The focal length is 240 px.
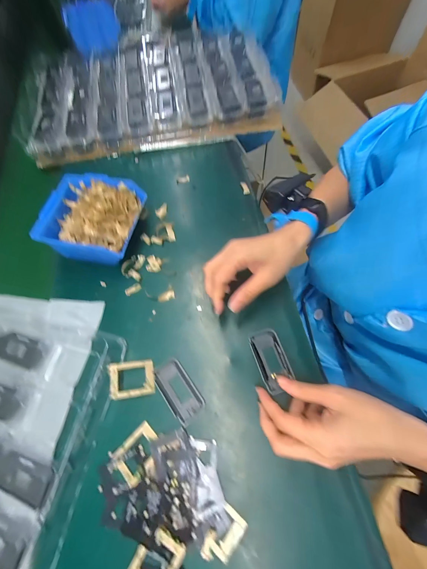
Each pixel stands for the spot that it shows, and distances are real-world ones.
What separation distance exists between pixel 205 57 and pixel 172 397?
0.693 m

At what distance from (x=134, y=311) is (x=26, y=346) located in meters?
0.147

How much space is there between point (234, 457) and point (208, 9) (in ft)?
3.271

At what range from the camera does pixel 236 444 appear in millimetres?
276

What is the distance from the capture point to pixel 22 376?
312 mm

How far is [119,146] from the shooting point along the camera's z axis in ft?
1.543

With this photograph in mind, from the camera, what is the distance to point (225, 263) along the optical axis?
0.280 meters

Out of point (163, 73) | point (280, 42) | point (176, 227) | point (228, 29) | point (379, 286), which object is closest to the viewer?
point (379, 286)

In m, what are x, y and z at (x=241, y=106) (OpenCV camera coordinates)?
(0.055, -0.348, 0.465)

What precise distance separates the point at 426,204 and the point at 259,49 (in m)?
0.584

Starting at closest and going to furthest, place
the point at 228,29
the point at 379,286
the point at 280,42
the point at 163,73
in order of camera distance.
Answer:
the point at 379,286 < the point at 163,73 < the point at 228,29 < the point at 280,42

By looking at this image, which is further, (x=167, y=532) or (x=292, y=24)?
(x=292, y=24)

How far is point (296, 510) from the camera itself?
0.251 m

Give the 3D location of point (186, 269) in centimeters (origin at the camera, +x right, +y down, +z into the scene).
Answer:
(-4.2, -2.4, 37.6)

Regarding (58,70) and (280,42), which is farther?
(280,42)

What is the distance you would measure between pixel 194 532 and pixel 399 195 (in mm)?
388

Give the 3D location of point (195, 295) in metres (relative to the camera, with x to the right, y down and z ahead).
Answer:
(-0.026, 0.017, 0.353)

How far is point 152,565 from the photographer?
0.239 m

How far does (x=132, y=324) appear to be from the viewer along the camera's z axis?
33.9cm

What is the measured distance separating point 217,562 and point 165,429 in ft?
0.428

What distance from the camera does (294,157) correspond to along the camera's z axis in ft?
4.434

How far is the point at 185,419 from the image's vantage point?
285 mm

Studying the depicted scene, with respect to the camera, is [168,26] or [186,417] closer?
[186,417]
